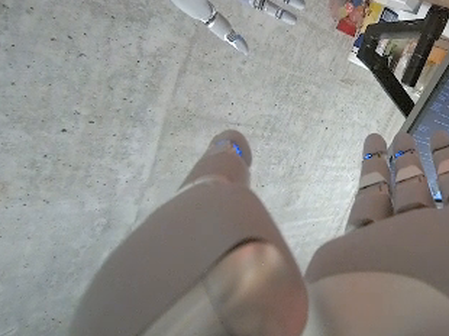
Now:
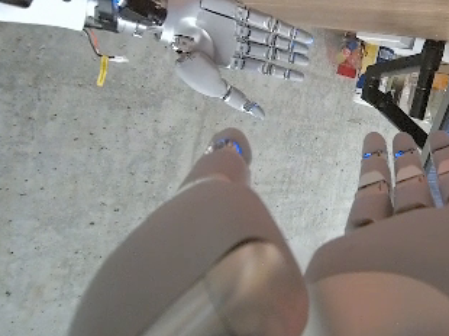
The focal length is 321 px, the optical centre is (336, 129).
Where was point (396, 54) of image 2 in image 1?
[399, 17]
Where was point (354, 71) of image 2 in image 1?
[354, 29]
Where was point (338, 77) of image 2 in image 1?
[337, 32]
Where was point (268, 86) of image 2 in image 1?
[263, 26]
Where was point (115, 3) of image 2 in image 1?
out of view
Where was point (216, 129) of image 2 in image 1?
[204, 60]
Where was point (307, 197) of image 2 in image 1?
[288, 148]
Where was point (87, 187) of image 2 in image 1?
[62, 92]
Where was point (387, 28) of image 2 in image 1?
out of view
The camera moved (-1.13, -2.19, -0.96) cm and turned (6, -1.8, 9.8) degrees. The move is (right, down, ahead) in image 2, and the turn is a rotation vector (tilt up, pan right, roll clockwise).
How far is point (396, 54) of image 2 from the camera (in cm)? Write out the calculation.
Match in image 1: (399, 17)
Lens distortion: small, but non-square pixels can throw off triangulation
Estimated depth ≈ 104.3 cm
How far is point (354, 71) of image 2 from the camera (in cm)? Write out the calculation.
Match in image 1: (354, 29)
Lens distortion: small, but non-square pixels can throw off triangulation
Estimated depth ≈ 120.4 cm
